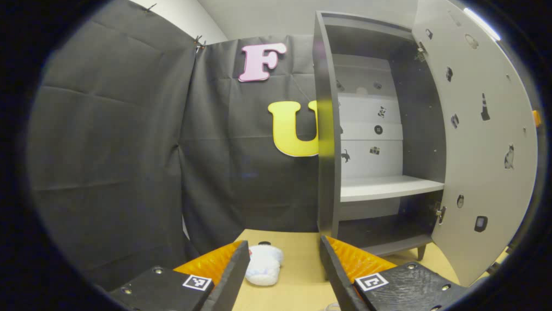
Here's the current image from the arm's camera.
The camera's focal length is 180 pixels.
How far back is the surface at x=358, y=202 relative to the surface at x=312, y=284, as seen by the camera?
23.6 centimeters.
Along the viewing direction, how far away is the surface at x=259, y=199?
93.0 centimeters.
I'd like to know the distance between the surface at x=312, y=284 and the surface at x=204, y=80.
130.9 centimeters.
